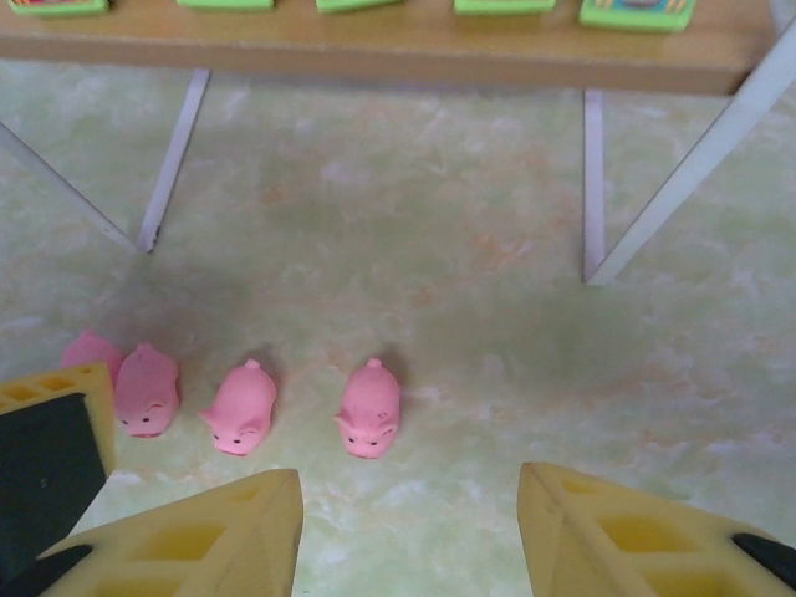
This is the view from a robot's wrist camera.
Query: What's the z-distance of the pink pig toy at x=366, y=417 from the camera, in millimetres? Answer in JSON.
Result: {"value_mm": 242}
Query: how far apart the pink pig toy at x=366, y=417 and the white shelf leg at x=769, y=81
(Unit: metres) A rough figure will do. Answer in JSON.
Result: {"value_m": 0.20}
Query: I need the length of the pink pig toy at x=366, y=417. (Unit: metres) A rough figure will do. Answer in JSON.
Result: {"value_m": 0.04}
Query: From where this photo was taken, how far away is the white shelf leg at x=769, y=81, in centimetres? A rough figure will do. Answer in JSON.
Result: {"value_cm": 13}
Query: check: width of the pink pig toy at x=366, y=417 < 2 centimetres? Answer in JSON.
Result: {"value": false}
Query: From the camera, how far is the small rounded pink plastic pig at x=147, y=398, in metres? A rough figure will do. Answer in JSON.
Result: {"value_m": 0.25}
